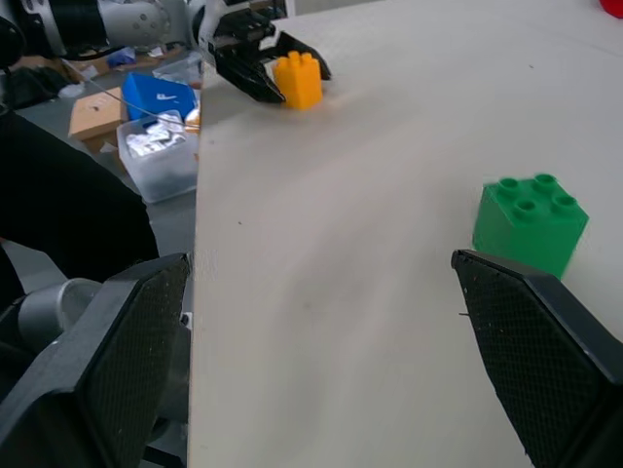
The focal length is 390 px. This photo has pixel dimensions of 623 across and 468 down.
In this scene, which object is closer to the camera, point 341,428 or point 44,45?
point 341,428

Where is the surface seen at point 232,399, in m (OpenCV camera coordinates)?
(-0.031, 0.070, 0.160)

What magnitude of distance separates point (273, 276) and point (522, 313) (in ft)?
0.483

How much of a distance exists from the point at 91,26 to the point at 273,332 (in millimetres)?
339

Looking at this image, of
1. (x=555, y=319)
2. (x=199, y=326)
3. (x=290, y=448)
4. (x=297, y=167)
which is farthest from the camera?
(x=297, y=167)

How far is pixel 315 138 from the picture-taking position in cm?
30.8

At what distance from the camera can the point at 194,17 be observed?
1.168 feet

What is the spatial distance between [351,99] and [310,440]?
0.963 feet

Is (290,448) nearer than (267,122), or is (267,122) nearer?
(290,448)

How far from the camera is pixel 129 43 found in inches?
14.64

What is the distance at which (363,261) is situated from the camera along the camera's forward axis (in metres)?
0.203

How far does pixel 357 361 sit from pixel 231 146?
216 mm

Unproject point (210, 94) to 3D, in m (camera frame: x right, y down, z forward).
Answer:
(-0.101, -0.146, 0.404)

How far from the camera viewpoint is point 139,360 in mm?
70

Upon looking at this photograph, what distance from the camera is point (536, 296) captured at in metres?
0.070

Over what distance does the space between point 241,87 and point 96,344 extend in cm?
33.3

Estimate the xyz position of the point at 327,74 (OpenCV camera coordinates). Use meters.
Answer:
(0.021, -0.156, 0.379)

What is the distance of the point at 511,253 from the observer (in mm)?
168

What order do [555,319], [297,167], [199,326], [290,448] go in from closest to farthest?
[555,319], [290,448], [199,326], [297,167]

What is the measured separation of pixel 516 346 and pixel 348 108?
298 mm

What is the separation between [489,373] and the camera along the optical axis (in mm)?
85

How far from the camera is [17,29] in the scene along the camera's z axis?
12.59 inches

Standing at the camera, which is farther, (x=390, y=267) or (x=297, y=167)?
(x=297, y=167)
